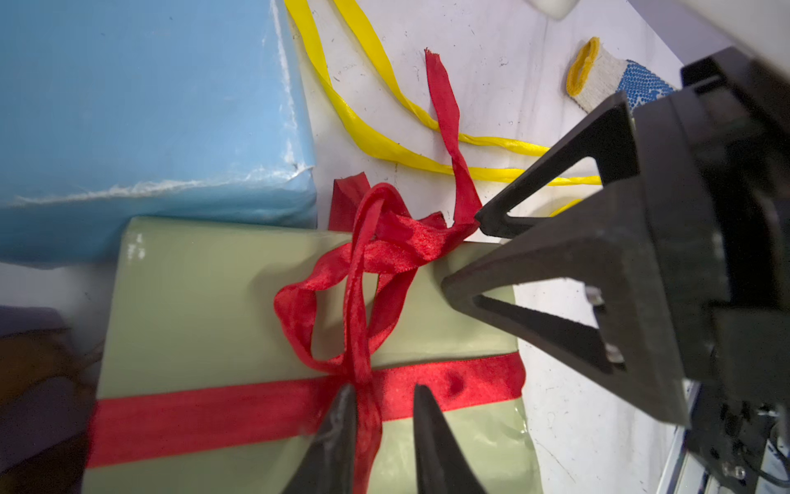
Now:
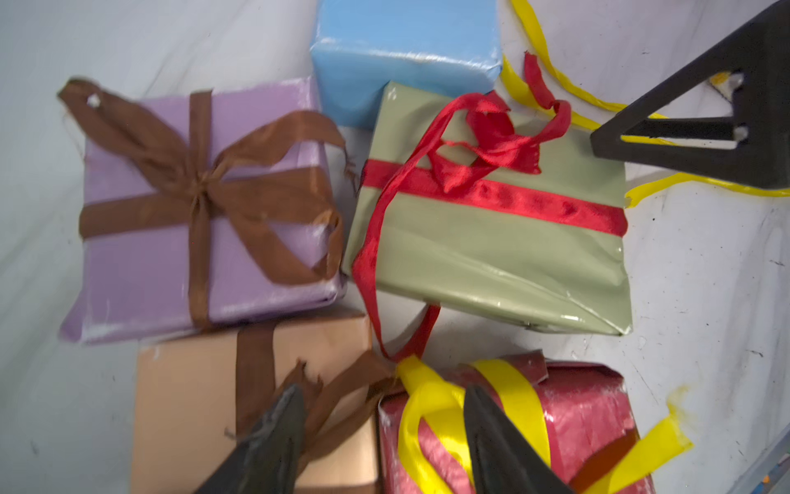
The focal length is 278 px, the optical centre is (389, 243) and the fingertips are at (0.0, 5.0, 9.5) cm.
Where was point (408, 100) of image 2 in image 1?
[167, 252]
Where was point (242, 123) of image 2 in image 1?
out of view
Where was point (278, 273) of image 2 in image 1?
out of view
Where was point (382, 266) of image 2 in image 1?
out of view
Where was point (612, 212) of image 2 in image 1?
[505, 365]
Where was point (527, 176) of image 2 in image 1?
[392, 342]
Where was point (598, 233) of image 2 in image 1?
[496, 405]
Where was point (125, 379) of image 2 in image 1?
out of view
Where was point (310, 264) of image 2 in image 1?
out of view
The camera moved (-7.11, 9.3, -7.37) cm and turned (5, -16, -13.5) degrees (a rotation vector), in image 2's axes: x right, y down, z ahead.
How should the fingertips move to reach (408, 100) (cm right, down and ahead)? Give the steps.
Same point in image 1: (167, 252)
Lens distortion: small
With the camera's turn undone = (167, 252) rotated by (-5, 16, 13.5) degrees = (273, 237)
Shift in y = 237 - 100 = 137 px
Pixels from centre = 237 - 243 = -6 px
Depth = (focal length * move down - pixels from centre * move ahead) / shift = (278 * 9.3 - (-6) * (-7.37)) / 137 = (2585.4 - 44.22) / 137 = 2541.18 / 137 = 18.5 cm
Right of the camera: about 1.3 cm
Down from the camera: about -8.9 cm
Offset = (right, down, depth) - fingertips = (1.3, -8.9, 18.5) - (0.0, 5.0, 9.5) = (1.3, -13.9, 9.0) cm
Between the fingers? no
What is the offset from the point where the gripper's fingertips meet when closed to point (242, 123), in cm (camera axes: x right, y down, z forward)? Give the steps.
Same point in image 1: out of view, so can't triangulate
Depth: about 16.8 cm
Right of the camera: about -8.8 cm
Down from the camera: about -6.8 cm
Offset = (right, down, depth) - fingertips = (-8.8, -6.8, 16.8) - (0.0, 5.0, 9.5) = (-8.8, -11.8, 7.3) cm
Between the fingers? no
